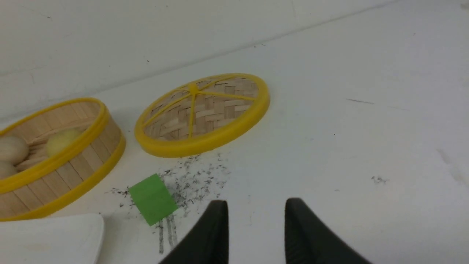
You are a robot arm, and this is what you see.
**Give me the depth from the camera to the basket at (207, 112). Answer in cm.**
The camera is 47.7 cm from the basket at (207, 112).

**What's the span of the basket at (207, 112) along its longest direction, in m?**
I'd say 0.209 m.

